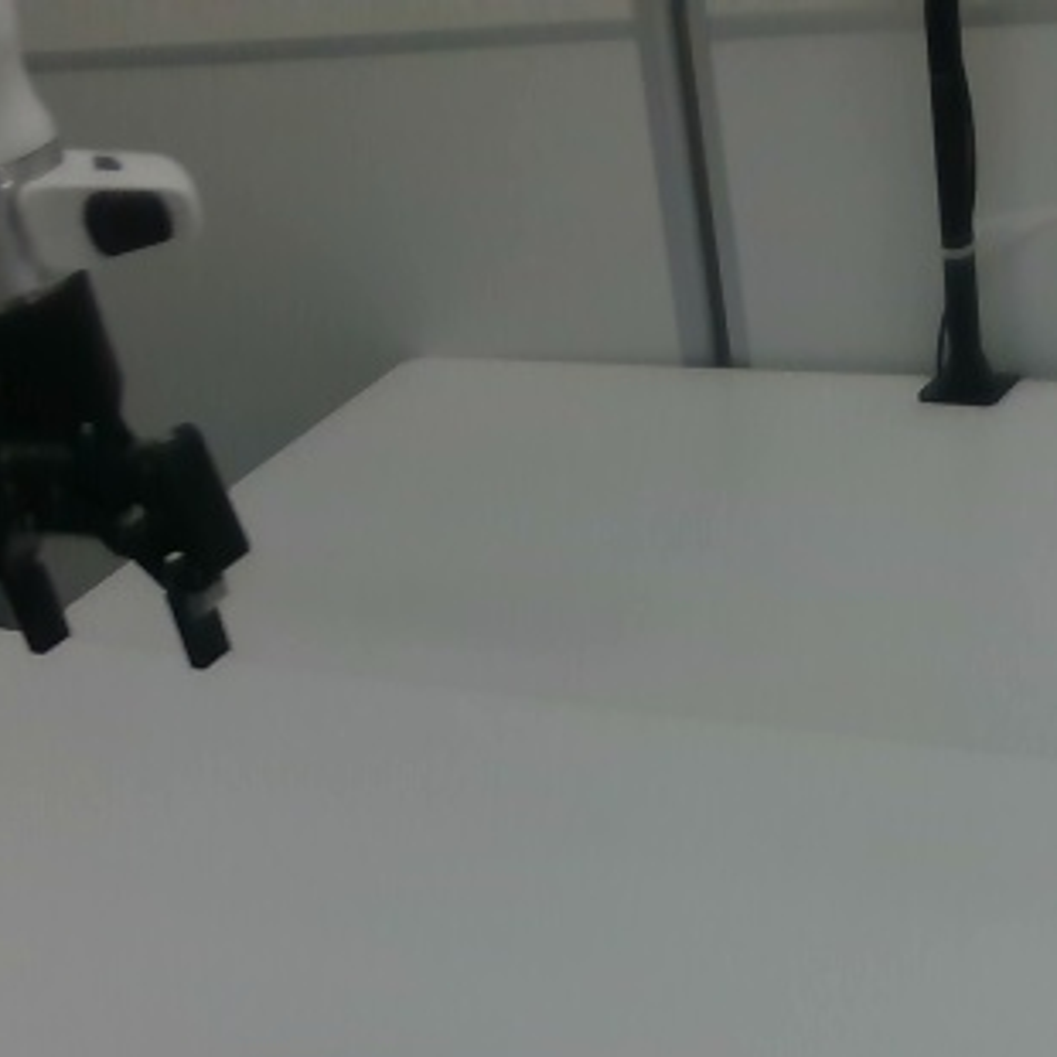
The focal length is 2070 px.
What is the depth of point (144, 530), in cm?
85.2
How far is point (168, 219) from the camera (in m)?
0.800
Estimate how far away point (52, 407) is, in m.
0.814
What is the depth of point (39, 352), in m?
0.803
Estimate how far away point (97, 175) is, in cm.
78.6
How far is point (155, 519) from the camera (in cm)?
85.8
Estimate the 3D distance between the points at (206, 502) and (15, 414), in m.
0.080
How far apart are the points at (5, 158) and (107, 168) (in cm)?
3.9
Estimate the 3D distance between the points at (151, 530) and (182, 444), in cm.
4.4
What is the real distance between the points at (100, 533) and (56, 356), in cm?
7.6
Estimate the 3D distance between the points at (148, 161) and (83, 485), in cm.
13.1
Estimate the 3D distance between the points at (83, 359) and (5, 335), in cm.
3.3
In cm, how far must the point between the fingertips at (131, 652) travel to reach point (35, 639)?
4.6
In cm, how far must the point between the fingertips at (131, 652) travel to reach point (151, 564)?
6.9
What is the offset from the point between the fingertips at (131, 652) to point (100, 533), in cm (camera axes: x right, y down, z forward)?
0.3, -4.4, -6.1
